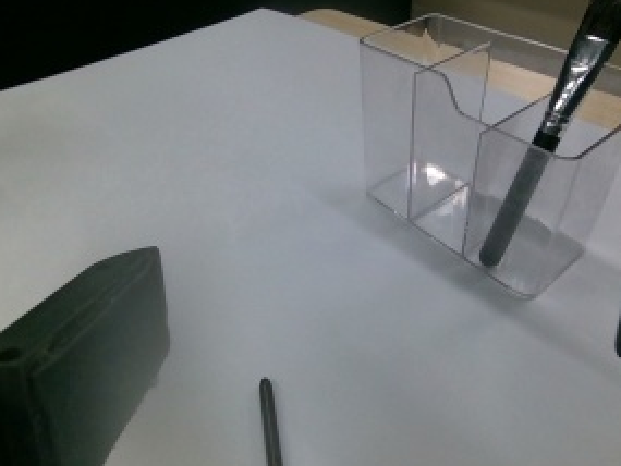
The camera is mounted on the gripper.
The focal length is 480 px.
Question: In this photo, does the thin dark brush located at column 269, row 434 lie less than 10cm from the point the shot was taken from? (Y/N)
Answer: N

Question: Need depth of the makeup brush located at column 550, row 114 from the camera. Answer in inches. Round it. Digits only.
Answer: 8

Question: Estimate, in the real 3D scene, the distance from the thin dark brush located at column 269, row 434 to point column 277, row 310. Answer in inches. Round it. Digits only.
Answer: 3

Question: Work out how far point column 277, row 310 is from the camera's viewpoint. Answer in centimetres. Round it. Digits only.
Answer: 25

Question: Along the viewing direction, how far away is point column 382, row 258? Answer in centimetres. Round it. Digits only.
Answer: 27

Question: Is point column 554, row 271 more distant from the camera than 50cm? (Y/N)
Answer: N

